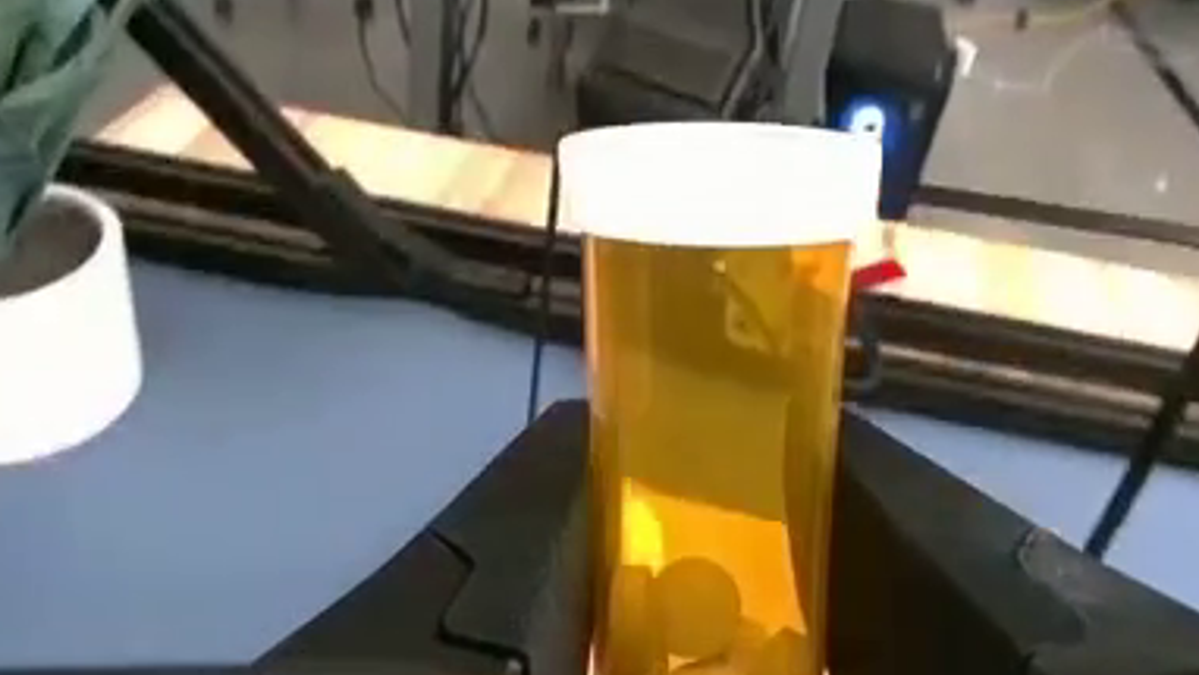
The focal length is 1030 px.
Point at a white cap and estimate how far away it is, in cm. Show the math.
Pixel: (726, 183)
Edge pixels: (563, 185), (877, 185)
Span in pixels = 877 - 563 = 314 px
Physical span ~ 2.5 cm
Distance = focal length * physical span / span in pixels = 1030 * 2.5 / 314 = 8.2 cm
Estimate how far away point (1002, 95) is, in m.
2.999
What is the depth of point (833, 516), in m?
0.089
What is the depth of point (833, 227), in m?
0.080
